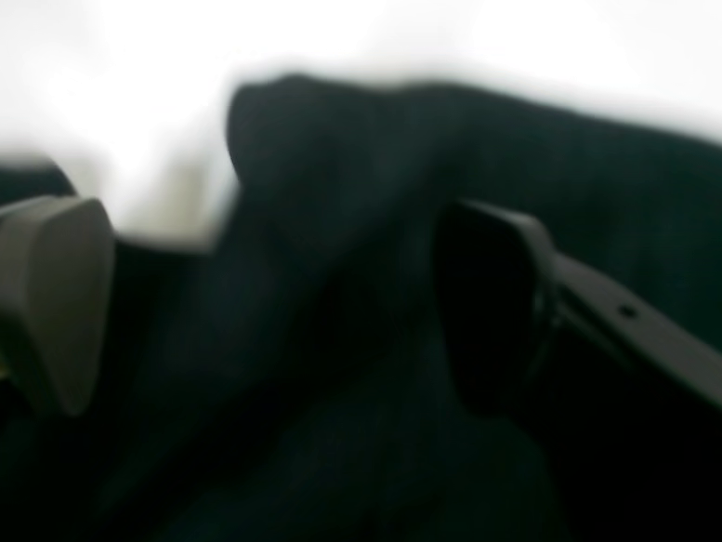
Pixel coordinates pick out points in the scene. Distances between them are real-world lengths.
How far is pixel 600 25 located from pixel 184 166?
18.8cm

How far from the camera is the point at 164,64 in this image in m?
0.178

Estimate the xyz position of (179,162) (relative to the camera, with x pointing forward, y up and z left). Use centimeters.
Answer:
(17.2, 3.9, 6.4)

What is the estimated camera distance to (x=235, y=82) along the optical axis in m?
0.183

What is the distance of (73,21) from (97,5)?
1.1cm

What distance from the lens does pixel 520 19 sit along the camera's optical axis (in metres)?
0.226

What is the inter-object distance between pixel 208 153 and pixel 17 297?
4.71 inches

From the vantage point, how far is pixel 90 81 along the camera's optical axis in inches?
6.63

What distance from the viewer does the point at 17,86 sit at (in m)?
0.160

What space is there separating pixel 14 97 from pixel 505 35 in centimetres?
19.3

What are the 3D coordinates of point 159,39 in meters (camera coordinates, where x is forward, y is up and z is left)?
(0.179, 0.087, 0.075)

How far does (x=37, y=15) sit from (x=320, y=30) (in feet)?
0.349

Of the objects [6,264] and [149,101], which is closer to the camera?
[6,264]

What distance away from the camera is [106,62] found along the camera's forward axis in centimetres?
17.2

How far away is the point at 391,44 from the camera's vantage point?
0.206 meters

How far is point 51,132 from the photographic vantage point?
6.32 inches

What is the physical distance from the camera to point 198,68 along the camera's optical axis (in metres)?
0.181

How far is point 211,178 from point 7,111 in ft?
0.246

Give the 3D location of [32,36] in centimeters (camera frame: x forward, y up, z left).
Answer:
(16.6, 8.6, 11.9)
